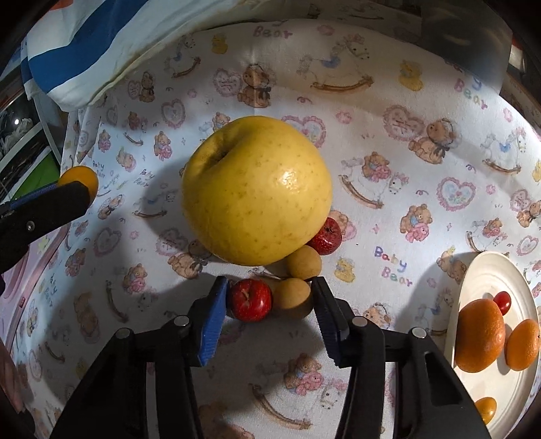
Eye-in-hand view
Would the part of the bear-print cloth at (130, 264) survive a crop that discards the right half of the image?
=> yes
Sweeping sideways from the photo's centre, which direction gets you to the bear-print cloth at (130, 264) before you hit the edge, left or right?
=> left
